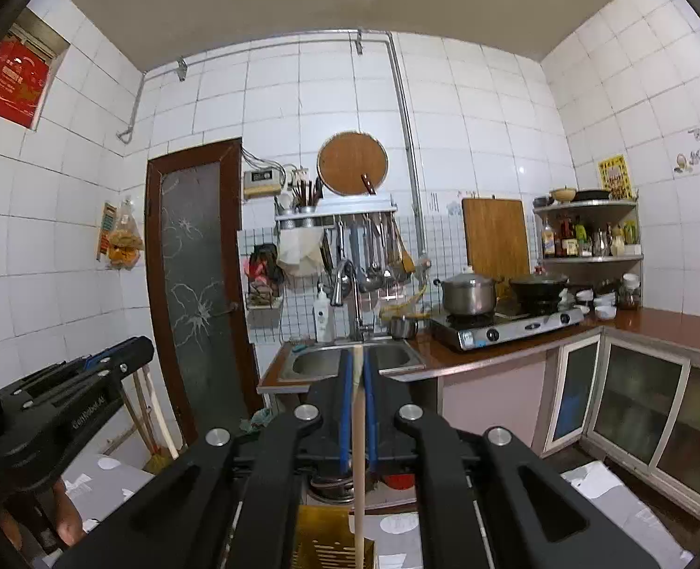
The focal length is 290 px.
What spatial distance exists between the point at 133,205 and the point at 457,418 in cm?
202.9

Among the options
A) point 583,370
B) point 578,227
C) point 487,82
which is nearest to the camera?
point 583,370

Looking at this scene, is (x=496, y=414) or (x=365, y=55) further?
(x=365, y=55)

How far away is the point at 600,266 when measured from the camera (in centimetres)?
133.0

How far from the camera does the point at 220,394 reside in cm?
147.1

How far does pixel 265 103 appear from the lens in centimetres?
135.9

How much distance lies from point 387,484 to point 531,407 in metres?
0.731

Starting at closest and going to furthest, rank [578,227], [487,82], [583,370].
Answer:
[583,370] → [578,227] → [487,82]

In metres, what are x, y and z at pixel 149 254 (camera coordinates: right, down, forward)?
(-1.172, -0.170, 1.379)

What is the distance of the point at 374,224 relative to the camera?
54.53 inches

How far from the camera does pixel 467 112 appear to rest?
1.438 metres

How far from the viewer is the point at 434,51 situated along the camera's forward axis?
139.9 centimetres

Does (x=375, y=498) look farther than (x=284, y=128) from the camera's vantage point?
No

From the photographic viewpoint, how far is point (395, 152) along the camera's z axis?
142.3cm

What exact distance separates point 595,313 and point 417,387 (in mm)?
1077

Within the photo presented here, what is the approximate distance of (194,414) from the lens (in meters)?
1.475

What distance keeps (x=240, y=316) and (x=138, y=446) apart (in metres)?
1.133

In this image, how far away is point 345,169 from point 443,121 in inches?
26.61

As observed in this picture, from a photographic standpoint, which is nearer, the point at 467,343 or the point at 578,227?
the point at 467,343

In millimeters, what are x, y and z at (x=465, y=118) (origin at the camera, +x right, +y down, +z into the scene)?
(695, -1011, 1438)

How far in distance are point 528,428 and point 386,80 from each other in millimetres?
2031

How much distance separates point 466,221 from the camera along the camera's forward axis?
1.446 meters

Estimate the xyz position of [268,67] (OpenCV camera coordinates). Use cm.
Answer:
(-51.0, -132.0, 134.0)
